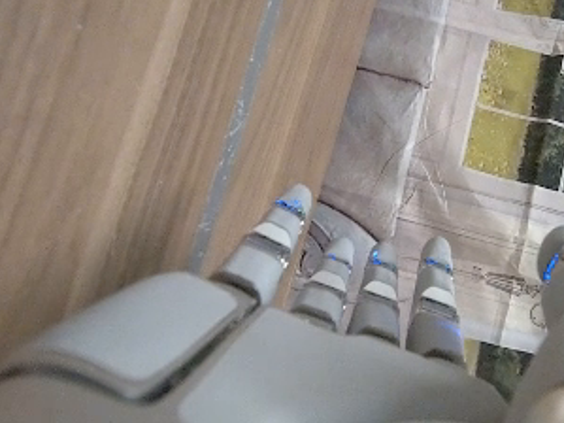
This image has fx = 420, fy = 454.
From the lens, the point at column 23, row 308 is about 16.1 centimetres away.
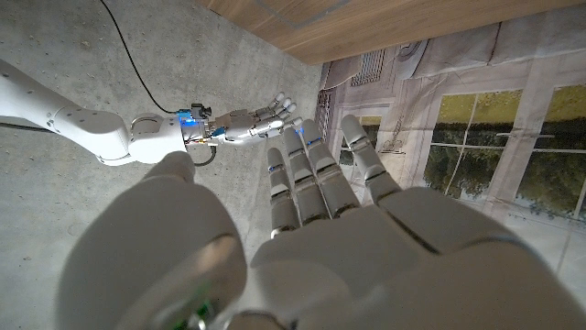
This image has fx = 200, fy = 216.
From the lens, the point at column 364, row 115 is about 80.2 centimetres away.
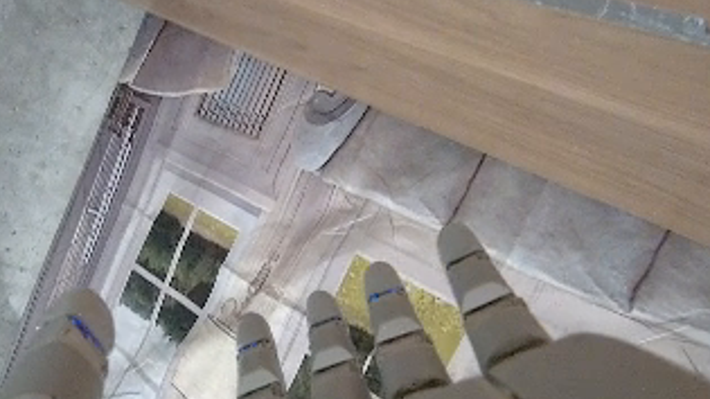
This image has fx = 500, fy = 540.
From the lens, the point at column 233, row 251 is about 70.9 centimetres away.
